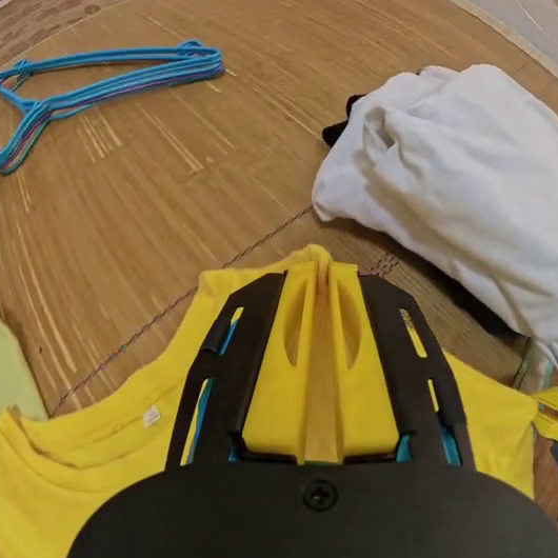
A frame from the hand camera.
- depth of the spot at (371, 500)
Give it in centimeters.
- 4.5 centimeters
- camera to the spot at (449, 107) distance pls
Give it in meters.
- 0.189 meters
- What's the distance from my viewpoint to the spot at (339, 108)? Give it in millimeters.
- 379 millimeters
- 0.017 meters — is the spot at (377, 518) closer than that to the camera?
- nope
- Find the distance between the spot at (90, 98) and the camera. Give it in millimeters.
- 344 millimeters
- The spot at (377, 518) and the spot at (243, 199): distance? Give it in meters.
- 0.305 meters
